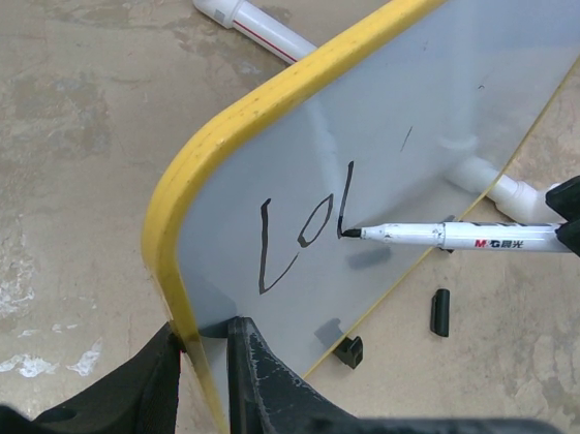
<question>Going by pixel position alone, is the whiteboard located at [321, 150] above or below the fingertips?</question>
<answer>Above</answer>
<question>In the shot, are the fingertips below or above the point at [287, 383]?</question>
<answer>Above</answer>
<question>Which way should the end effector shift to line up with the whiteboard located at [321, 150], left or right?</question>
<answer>Right</answer>
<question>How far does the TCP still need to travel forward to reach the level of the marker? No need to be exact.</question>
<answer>About 2 cm</answer>
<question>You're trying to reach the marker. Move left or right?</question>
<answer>Right</answer>
